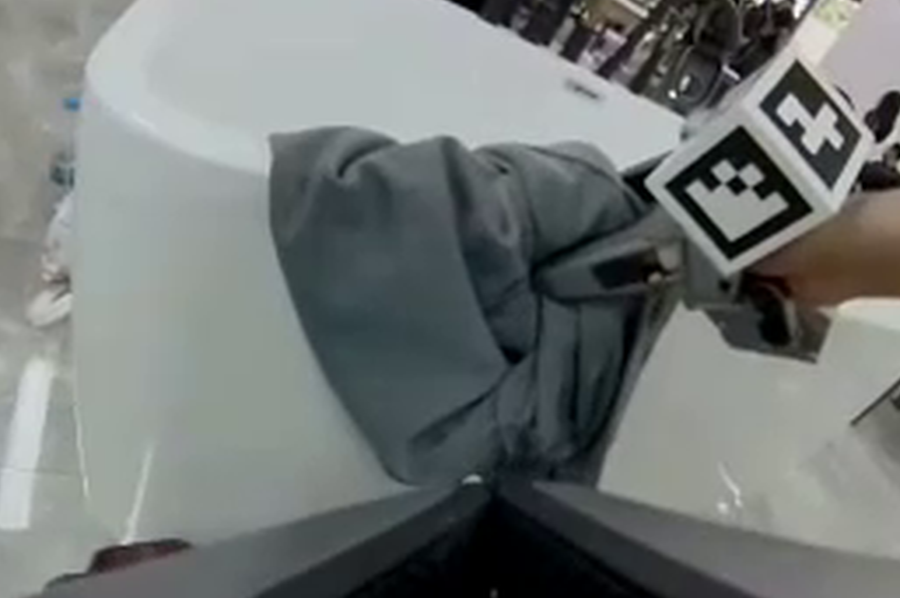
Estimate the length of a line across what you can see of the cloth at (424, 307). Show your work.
Real size ≈ 22.3 cm
Edges: (295, 307), (649, 307)
Apparent size = 649 − 295 = 354 px
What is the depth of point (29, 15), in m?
1.221
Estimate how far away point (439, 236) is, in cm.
28.7
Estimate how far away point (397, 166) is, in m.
0.281
